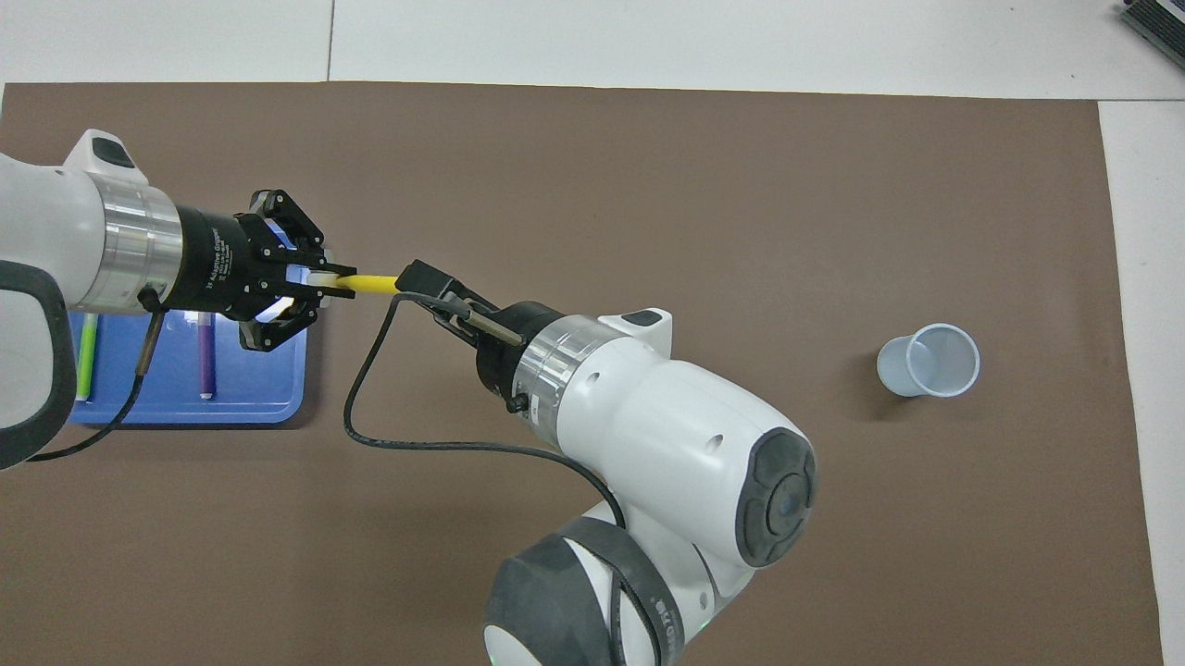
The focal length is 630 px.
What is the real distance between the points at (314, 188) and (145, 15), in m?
0.39
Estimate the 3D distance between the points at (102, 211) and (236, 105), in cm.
64.8
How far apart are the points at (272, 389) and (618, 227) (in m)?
0.52
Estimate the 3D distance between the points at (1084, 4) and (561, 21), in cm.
79.9
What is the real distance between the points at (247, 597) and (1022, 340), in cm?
110.0
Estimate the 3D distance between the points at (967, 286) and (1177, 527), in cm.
41.8
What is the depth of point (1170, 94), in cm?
93.5
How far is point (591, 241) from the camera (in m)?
0.90
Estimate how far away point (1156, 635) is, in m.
0.82
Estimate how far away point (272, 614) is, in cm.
81.5
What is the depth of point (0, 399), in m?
0.32
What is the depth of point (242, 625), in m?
0.82
